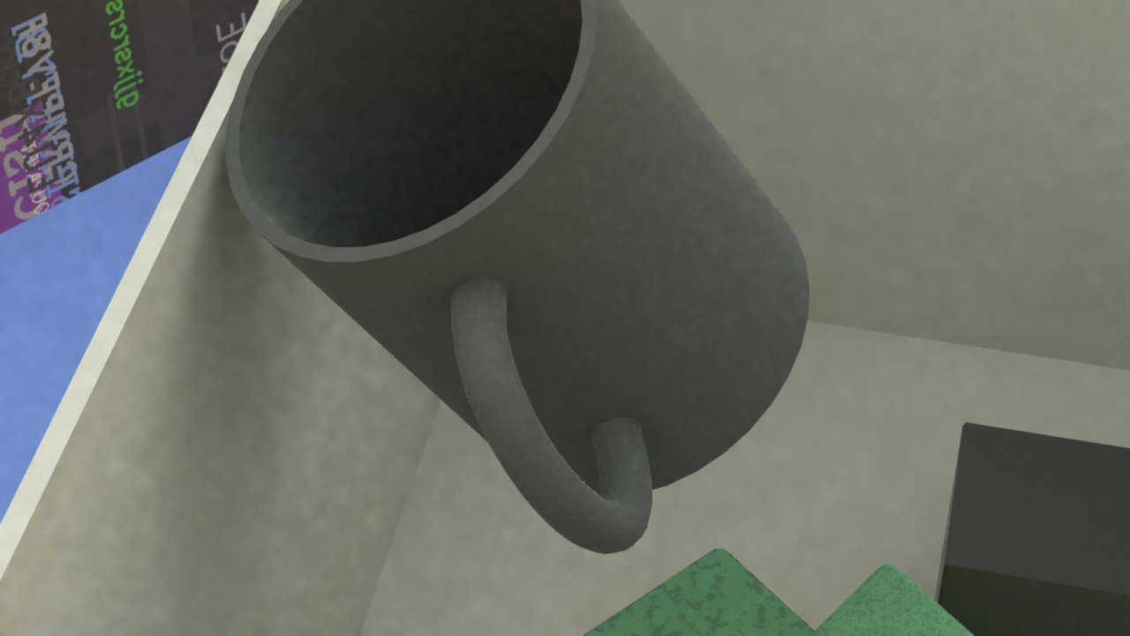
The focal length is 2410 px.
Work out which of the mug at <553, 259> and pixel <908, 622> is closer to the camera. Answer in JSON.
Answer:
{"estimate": "mug at <553, 259>"}
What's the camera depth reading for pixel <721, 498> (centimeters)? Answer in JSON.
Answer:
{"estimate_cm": 67.4}
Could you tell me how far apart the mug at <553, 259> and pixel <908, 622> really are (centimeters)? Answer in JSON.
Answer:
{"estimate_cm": 15.1}
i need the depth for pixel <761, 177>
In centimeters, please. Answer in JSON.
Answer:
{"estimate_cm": 68.5}
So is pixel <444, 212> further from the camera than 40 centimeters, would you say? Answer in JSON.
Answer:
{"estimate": true}
